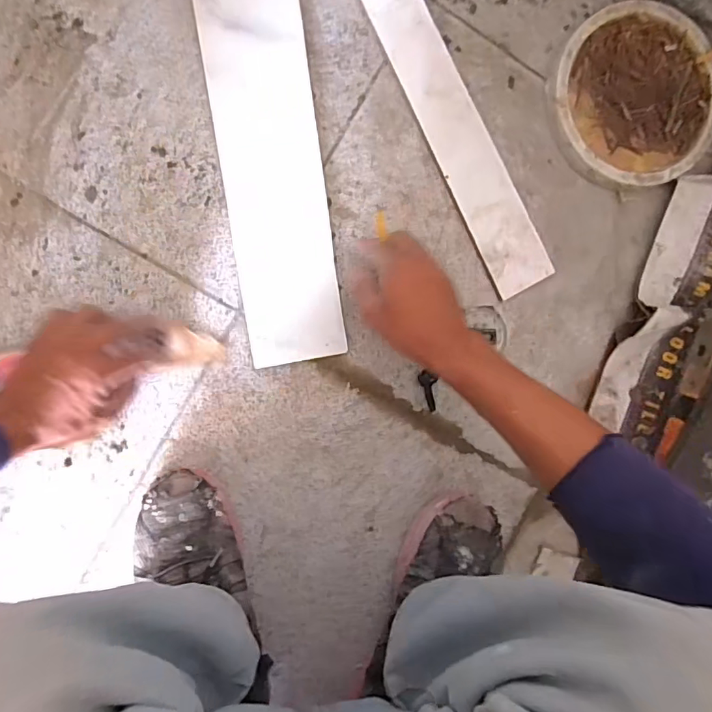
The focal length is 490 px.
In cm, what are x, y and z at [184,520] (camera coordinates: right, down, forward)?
(-17.1, 16.1, 46.2)

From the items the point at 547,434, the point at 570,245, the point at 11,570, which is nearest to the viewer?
the point at 547,434

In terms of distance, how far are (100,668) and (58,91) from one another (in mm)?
513

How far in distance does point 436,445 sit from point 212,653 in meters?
0.312

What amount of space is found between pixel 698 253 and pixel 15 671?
0.697 metres

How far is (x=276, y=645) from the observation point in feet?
1.723

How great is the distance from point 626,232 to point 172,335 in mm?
525

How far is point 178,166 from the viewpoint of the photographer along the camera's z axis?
0.486 m

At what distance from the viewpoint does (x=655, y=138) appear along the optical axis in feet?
1.923

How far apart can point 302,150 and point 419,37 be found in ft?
0.575

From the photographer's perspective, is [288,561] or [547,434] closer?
[547,434]

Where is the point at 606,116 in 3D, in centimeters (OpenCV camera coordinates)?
(27.9, -27.2, 57.8)

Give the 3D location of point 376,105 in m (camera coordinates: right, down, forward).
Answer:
(0.018, -0.271, 0.529)

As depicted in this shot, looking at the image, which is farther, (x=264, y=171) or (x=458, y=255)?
(x=458, y=255)

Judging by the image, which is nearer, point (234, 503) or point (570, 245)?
point (234, 503)

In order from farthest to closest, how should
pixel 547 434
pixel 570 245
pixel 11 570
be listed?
pixel 570 245, pixel 11 570, pixel 547 434

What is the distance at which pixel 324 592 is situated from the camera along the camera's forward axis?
0.524 metres

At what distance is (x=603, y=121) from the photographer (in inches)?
22.81

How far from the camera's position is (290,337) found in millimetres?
509

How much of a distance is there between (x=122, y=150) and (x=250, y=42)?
0.171 metres

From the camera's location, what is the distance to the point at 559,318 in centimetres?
58.6

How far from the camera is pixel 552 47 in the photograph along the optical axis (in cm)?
56.6

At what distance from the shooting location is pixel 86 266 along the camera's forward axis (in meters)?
0.471
